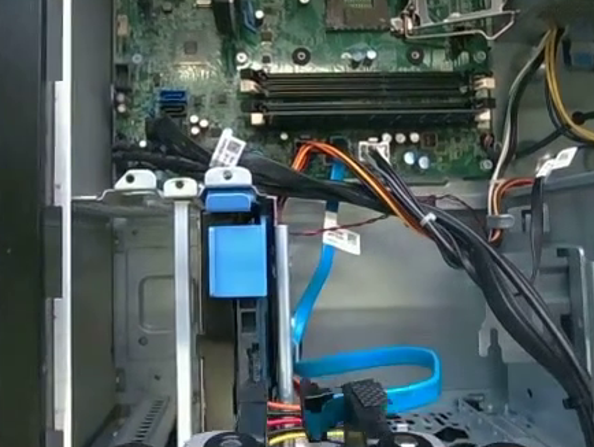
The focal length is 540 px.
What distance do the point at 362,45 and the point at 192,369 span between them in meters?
0.24

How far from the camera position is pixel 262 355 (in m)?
0.21

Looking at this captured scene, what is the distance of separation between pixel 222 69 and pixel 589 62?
252mm

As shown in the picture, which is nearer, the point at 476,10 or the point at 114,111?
the point at 114,111

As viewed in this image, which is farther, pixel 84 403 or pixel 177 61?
pixel 177 61

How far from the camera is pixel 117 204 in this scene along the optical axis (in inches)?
8.94

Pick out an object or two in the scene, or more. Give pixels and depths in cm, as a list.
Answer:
- disk (234, 262): 20.1 cm

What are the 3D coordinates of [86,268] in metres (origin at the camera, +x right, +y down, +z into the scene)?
(-0.114, 0.024, 0.290)

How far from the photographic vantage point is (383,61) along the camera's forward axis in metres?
0.35

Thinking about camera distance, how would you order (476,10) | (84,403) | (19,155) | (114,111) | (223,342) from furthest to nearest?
(476,10)
(114,111)
(84,403)
(223,342)
(19,155)

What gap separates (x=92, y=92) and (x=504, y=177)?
0.861 feet

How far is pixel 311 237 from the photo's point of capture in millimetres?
317

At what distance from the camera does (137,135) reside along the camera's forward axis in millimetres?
336

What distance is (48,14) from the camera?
18.6 centimetres

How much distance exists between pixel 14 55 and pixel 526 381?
1.062ft

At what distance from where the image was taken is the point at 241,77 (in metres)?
0.33

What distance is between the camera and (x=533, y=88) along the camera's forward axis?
367 millimetres

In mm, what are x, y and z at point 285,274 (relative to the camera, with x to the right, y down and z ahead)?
(-5, 20, 213)
